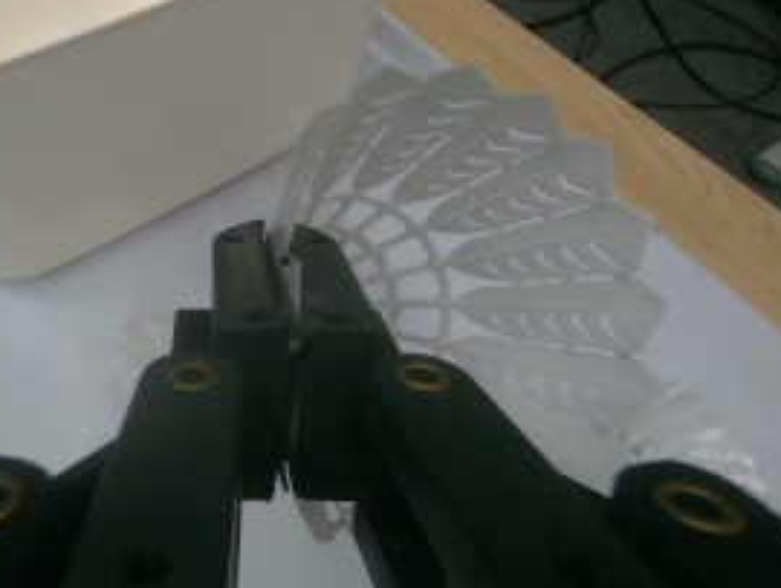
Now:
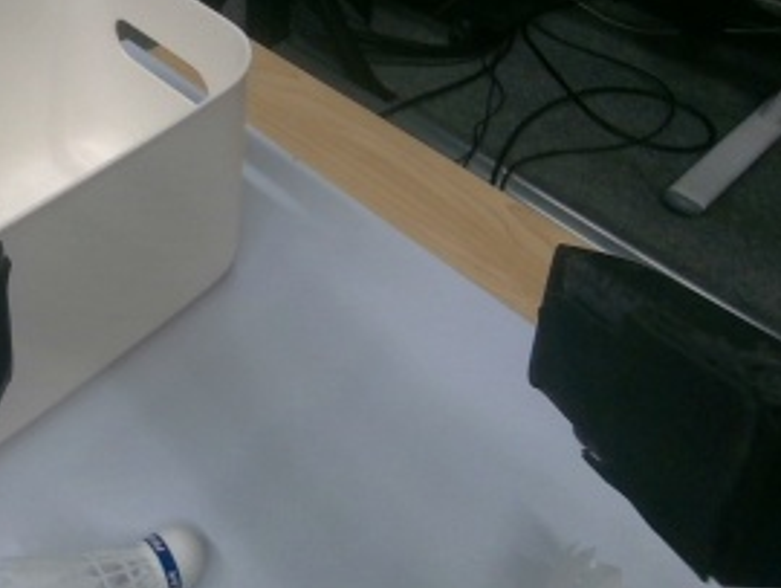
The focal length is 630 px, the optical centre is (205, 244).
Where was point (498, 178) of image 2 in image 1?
hidden
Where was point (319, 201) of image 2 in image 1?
[429, 72]
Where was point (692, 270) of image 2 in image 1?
hidden
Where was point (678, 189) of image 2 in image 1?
[767, 157]
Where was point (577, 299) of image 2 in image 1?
on the gripper
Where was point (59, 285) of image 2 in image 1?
[206, 77]
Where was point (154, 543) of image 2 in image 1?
hidden
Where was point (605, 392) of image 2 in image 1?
on the gripper
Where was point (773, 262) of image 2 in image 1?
out of view
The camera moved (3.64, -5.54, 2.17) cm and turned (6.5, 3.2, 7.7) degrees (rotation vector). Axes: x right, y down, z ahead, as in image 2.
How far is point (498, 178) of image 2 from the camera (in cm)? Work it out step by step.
Same point in image 1: hidden, so can't triangulate
Depth ~ 130.3 cm
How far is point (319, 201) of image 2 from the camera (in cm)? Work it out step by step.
Same point in image 1: (429, 72)
Lens distortion: small
Corrected for the turn = (429, 72) rotated by (-6.5, -3.2, -7.7) degrees = (366, 124)
Disparity in y = 124 - 201 = -77 px
Pixels from centre = 124 - 244 = -120 px
Depth = (focal length * move down - pixels from centre * move ahead) / disparity = (630 * (-5.54) - (-120) * 2.17) / (-77) = (-3490.2 - (-260.4)) / (-77) = -3229.8 / (-77) = 41.9 cm
